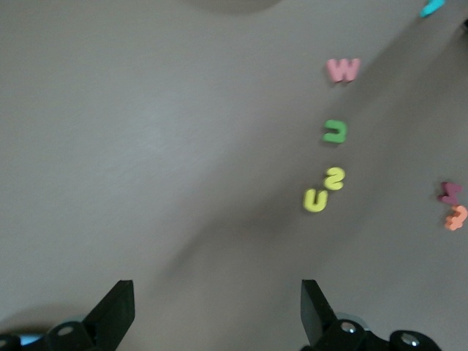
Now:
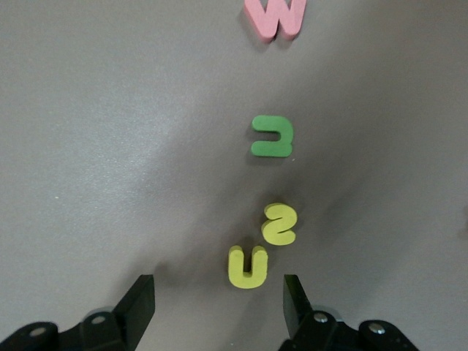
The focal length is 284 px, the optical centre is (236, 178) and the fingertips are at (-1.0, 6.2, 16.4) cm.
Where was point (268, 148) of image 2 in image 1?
[332, 137]
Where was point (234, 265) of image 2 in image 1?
[308, 198]
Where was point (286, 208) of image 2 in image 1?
[339, 169]
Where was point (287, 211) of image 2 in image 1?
[340, 171]
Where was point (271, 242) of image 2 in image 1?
[329, 188]
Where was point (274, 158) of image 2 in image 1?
[335, 143]
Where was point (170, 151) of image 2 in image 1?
[269, 135]
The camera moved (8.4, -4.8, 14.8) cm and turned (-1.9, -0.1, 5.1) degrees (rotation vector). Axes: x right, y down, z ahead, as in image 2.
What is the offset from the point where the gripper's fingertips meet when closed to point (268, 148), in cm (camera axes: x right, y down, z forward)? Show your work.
Same point in image 1: (332, 137)
Lens distortion: small
Without the rotation = (332, 137) rotated by (1.9, 0.1, -5.1) degrees = (329, 119)
Disparity in x = 329 - 268 = 61 px
Pixels from centre = 329 - 236 = 93 px
Depth = (focal length × move right - pixels from centre × move ahead) / disparity = (284 × 8.4 - 93 × 14.8) / 61 = (2385.6 - 1376.4) / 61 = 1009.2 / 61 = 16.5 cm
Right of the camera = (x - centre x) × depth / focal length = (268 - 236) × 16.5 / 284 = 1.9 cm
Down from the camera = (y - centre y) × depth / focal length = (148 - 178) × 16.5 / 284 = -1.7 cm
Offset = (right, down, depth) - fingertips = (1.9, -1.7, 16.5) - (-1.0, 6.2, 16.4) = (2.9, -7.9, 0.1) cm
Is that point where the fingertips would close? no
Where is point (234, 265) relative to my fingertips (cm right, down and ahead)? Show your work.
Same point in image 1: (308, 198)
Lens distortion: small
Without the rotation = (308, 198) rotated by (1.9, 0.1, -5.1) degrees = (309, 182)
Disparity in y = 182 - 265 = -83 px
Pixels from centre = 182 - 178 = 4 px
Depth = (focal length × move down - pixels from centre × move ahead) / disparity = (284 × (-4.8) - 4 × 14.8) / (-83) = (-1363.2 - 59.2) / (-83) = -1422.4 / (-83) = 17.1 cm
Right of the camera = (x - centre x) × depth / focal length = (234 - 236) × 17.1 / 284 = -0.1 cm
Down from the camera = (y - centre y) × depth / focal length = (265 - 178) × 17.1 / 284 = 5.2 cm
Offset = (right, down, depth) - fingertips = (-0.1, 5.2, 17.1) - (-1.0, 6.2, 16.4) = (0.9, -1.0, 0.7) cm
Is that point where the fingertips would close? maybe
